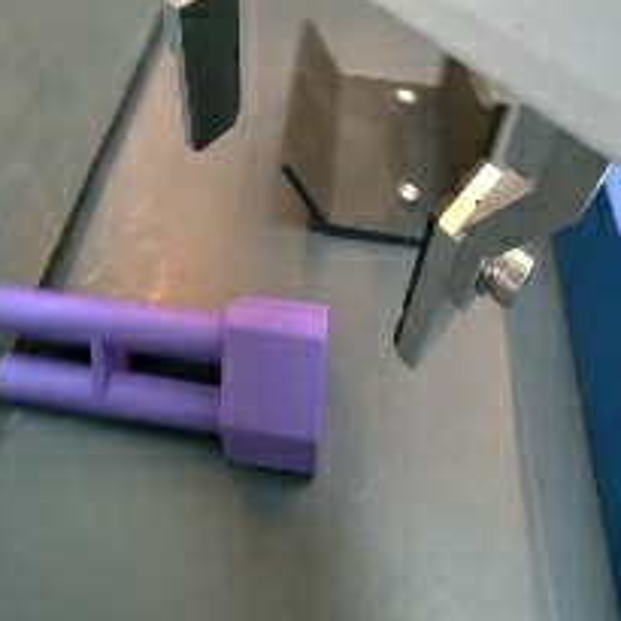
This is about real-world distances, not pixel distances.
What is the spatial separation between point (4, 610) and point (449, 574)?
0.177 meters

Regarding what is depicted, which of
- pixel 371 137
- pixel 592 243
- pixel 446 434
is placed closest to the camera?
pixel 446 434

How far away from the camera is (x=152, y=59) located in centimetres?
35.8

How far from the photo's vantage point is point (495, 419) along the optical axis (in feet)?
0.763

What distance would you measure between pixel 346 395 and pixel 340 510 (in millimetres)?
43

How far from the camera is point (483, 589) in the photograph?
0.195m

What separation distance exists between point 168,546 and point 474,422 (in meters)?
0.145

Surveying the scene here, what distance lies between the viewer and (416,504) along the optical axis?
0.209m

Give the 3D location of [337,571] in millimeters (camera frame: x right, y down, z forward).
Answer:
(11, 79, 193)

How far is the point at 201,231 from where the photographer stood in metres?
0.276

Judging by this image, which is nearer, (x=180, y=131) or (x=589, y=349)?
(x=589, y=349)

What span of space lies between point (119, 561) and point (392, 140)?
0.244m

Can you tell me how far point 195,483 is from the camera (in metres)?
0.205

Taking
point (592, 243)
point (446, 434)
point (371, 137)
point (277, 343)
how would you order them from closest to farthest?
point (277, 343)
point (446, 434)
point (592, 243)
point (371, 137)

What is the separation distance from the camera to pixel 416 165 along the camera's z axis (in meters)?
0.306

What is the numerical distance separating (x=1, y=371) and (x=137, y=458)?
7.0 cm

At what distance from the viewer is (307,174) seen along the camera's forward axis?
26.8cm

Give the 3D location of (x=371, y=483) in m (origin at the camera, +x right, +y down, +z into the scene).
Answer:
(0.026, 0.057, 0.212)

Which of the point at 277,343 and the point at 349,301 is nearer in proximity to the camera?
the point at 277,343

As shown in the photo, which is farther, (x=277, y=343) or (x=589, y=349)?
(x=589, y=349)

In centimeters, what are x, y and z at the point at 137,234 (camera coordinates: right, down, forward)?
(-10.1, -3.3, 27.1)

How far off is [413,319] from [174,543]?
128 millimetres

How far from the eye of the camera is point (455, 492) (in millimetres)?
213
